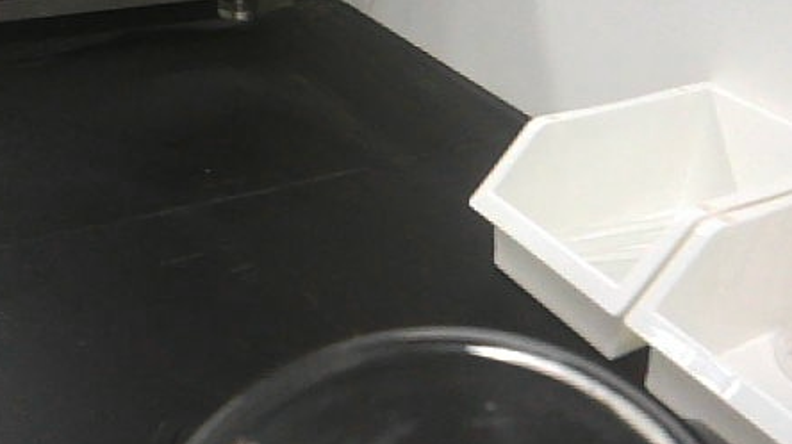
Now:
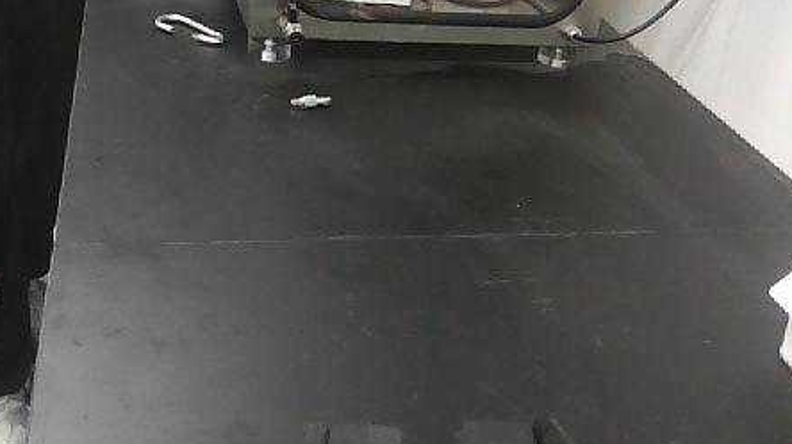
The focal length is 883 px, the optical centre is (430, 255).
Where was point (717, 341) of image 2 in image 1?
[435, 267]
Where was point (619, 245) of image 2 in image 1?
[324, 190]
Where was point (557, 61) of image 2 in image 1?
[240, 13]
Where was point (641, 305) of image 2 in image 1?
[352, 248]
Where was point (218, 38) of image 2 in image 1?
out of view
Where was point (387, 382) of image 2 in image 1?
[59, 401]
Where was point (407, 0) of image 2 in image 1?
out of view
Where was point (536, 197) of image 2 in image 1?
[226, 158]
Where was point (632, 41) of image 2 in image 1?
out of view
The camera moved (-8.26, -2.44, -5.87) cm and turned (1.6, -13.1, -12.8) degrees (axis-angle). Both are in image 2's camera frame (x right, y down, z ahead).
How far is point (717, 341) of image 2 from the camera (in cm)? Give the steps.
Match in image 1: (435, 267)
Lens distortion: small
Without the rotation = (435, 267) rotated by (-1.6, 13.1, 12.8) degrees = (633, 316)
Parallax in x = 633 − 717 = -84 px
Pixels from centre = 633 − 430 = 203 px
Depth = (focal length × move right − pixels from centre × move ahead) / parallax = (883 × (-8.26) − 203 × (-5.87)) / (-84) = (-7293.58 − (-1191.61)) / (-84) = -6101.97 / (-84) = 72.6 cm
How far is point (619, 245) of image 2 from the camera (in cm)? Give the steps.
Match in image 1: (324, 190)
Lens distortion: small
Without the rotation = (324, 190) rotated by (-1.6, 13.1, 12.8) degrees = (539, 215)
Parallax in x = 539 − 619 = -80 px
Pixels from centre = 539 − 430 = 109 px
Depth = (focal length × move right − pixels from centre × move ahead) / parallax = (883 × (-8.26) − 109 × (-5.87)) / (-80) = (-7293.58 − (-639.83)) / (-80) = -6653.75 / (-80) = 83.2 cm
